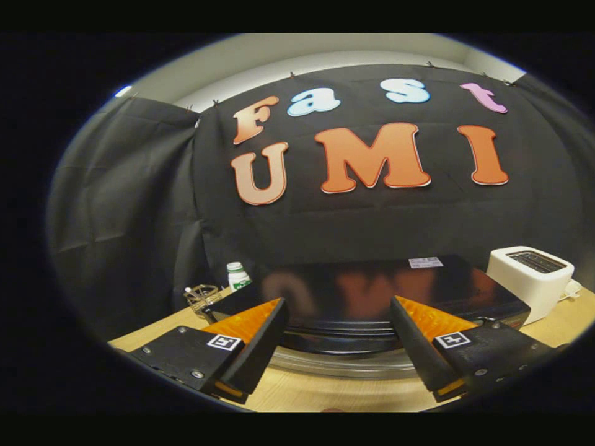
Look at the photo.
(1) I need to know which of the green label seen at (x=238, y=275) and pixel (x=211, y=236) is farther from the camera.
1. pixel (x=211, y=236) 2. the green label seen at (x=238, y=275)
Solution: 1
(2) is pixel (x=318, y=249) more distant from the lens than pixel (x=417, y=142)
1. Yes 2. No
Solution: 1
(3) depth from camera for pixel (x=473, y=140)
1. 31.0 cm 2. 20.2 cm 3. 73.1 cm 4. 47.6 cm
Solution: 4
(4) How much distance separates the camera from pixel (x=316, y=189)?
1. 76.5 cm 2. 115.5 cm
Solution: 1
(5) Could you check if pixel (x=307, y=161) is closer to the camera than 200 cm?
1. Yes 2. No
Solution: 1
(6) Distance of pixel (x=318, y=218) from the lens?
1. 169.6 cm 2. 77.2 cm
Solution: 2
